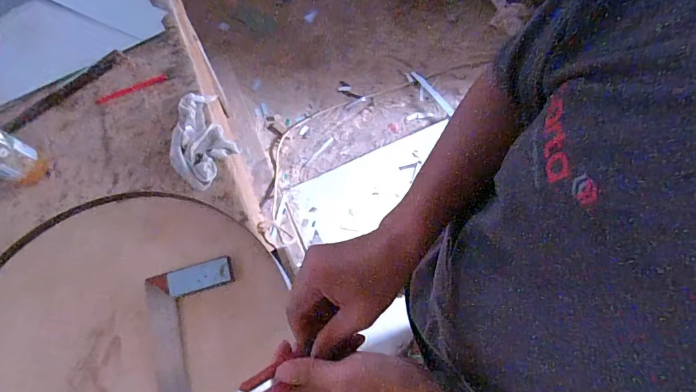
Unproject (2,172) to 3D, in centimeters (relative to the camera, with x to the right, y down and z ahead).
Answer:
(-54.4, -3.7, 61.6)

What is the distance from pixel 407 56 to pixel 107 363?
139.5 centimetres

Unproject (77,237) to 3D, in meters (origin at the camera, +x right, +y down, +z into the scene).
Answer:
(-0.405, 0.062, 0.587)

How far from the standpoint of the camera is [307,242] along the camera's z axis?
4.666ft

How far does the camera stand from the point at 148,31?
79.0 cm

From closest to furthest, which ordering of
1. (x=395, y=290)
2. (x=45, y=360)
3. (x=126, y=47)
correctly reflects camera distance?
(x=395, y=290) < (x=45, y=360) < (x=126, y=47)

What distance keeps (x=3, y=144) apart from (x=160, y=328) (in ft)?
1.26

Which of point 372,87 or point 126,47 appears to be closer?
point 126,47

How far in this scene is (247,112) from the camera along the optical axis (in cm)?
156.4

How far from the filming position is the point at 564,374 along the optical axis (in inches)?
13.13

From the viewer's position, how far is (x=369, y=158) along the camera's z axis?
1531mm

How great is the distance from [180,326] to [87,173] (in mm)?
324

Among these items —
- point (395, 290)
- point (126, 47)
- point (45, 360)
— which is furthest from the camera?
point (126, 47)

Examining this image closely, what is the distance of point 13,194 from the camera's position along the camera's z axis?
2.084 ft

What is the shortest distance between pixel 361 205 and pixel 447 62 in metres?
0.66

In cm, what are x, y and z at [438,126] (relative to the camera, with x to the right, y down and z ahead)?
(36.1, -27.6, 156.6)

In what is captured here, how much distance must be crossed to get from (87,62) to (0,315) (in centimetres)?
48.9

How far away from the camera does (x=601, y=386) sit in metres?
0.32

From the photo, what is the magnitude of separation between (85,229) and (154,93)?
290mm

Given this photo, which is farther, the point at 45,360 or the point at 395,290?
the point at 45,360

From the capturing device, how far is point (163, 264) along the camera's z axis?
570 mm

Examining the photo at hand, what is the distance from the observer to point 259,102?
159.2 cm

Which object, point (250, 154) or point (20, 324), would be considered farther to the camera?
point (250, 154)
